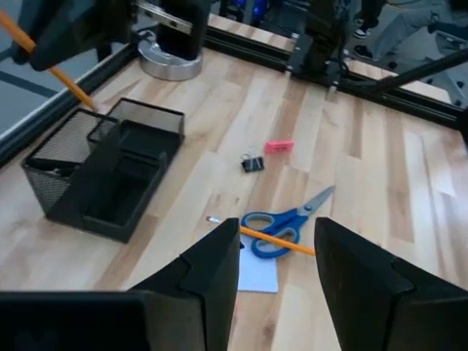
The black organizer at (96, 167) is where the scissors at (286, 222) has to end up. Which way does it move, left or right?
left

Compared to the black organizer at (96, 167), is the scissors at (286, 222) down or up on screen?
down

